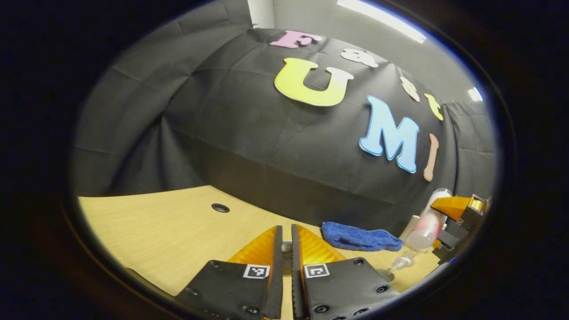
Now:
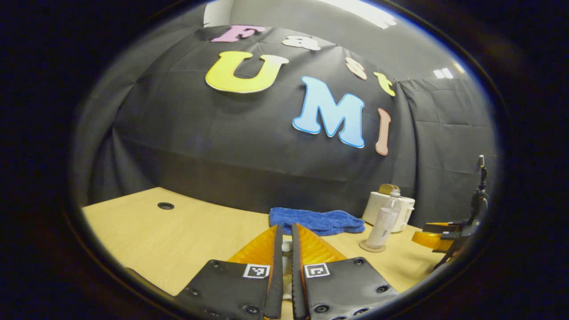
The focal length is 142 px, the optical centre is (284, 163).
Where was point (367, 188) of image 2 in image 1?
[410, 212]
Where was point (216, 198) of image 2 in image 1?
[271, 206]
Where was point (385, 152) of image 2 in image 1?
[430, 178]
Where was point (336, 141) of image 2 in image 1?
[393, 164]
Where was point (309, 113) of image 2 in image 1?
[374, 134]
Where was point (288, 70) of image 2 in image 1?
[353, 86]
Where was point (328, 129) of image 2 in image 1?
[389, 152]
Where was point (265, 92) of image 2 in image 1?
[334, 107]
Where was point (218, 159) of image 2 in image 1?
[283, 168]
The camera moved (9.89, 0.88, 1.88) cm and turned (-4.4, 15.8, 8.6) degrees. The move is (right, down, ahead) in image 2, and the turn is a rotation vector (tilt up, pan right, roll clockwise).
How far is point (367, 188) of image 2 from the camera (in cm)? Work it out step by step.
Same point in image 1: (410, 212)
Lens distortion: too large to triangulate
Depth by eye ≈ 65.0 cm
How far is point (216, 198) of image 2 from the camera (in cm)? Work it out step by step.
Same point in image 1: (271, 206)
Lens distortion: too large to triangulate
Depth by eye ≈ 49.0 cm
